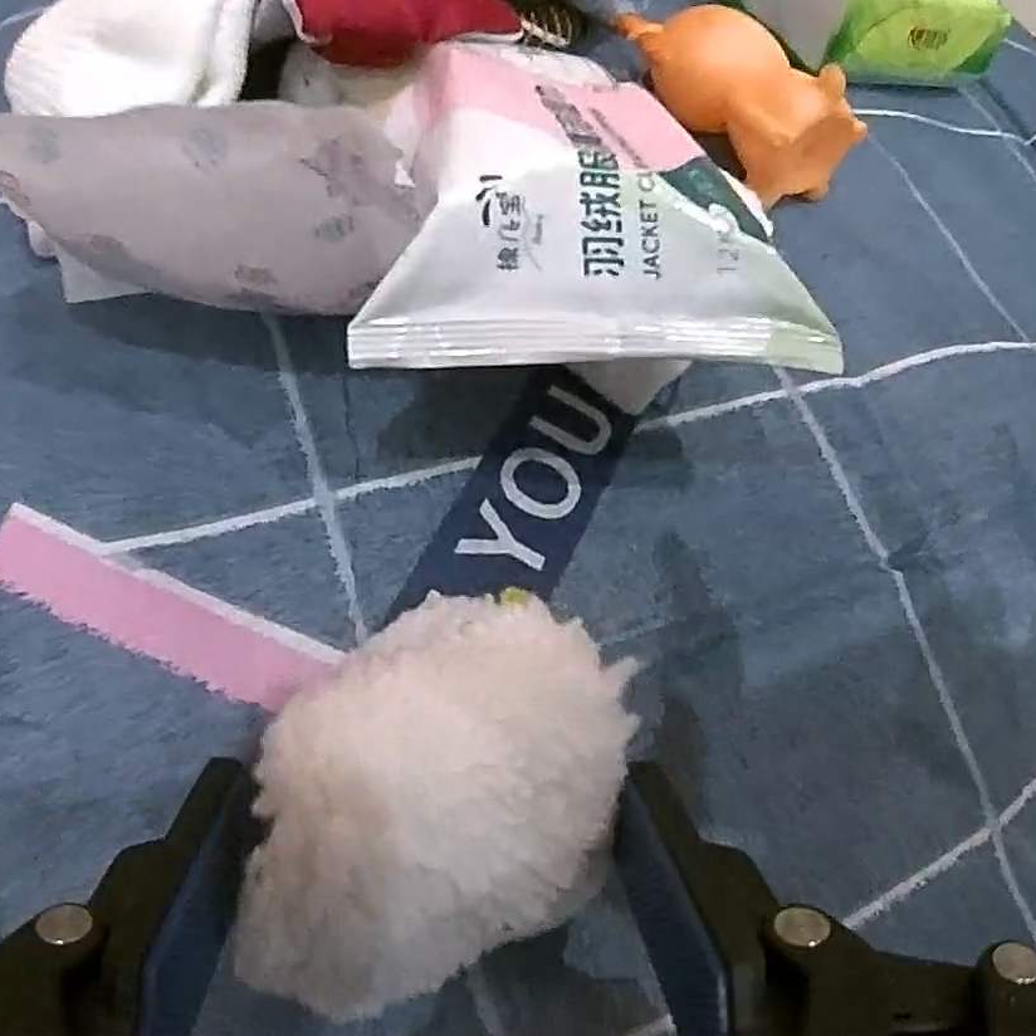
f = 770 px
what is distance of the blue checked blanket located at (1012, 580) to the camera
Roughly is fine. -> 7 inches.
what is distance of the pink strip located at (145, 611) to the camera
Roughly is fine. -> 6 inches.
what is distance of the fluffy white plush toy located at (434, 831) to the camera
Roughly is fine. -> 4 inches.
what is distance of the navy strap located at (534, 504) to the camera
Roughly is fine. -> 7 inches.
How much jaw opening does the fluffy white plush toy located at (434, 831) require? Roughly is fine. -> 2 inches.
